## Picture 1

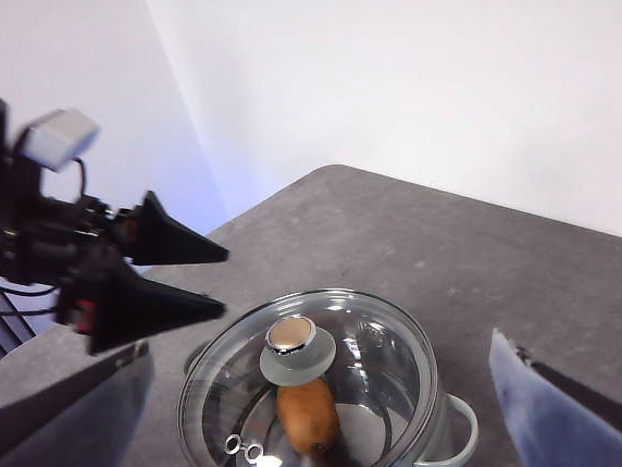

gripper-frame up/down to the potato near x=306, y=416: down: 23 cm
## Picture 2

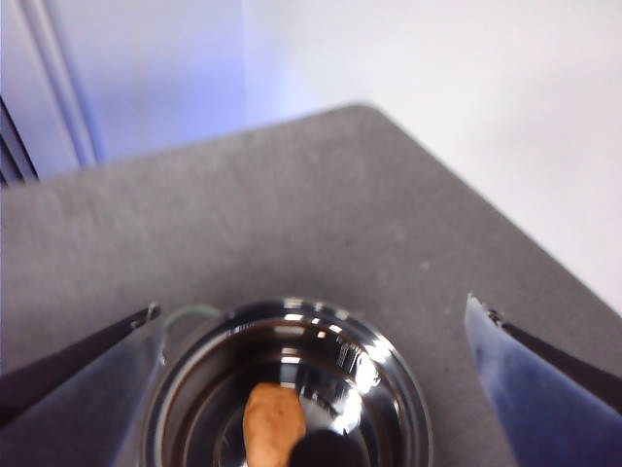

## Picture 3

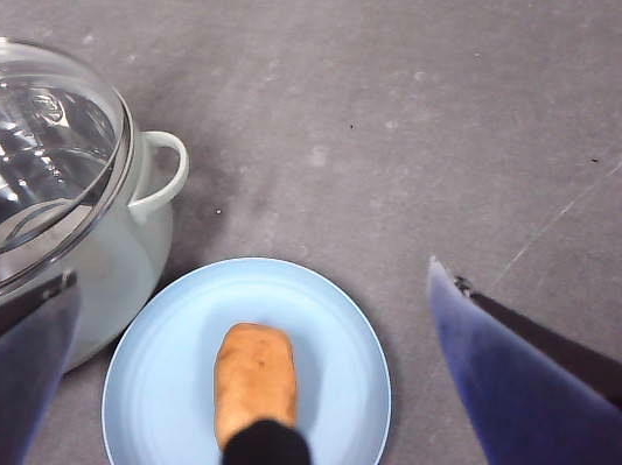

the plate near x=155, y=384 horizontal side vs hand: left
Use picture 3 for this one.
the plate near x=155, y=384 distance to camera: 39 cm
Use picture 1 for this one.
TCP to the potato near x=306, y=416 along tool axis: 26 cm
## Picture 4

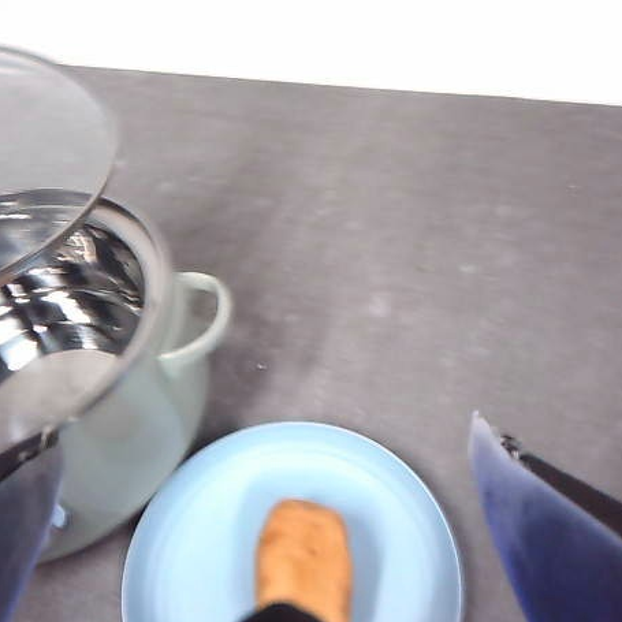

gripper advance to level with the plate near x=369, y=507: 22 cm
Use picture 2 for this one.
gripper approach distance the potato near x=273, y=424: 18 cm
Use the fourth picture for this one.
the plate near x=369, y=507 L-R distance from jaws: right: 7 cm
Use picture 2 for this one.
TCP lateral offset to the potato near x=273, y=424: left: 4 cm
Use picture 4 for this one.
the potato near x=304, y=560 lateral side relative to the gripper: right
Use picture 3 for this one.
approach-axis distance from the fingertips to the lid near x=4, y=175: 33 cm
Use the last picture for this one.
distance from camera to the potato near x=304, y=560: 34 cm
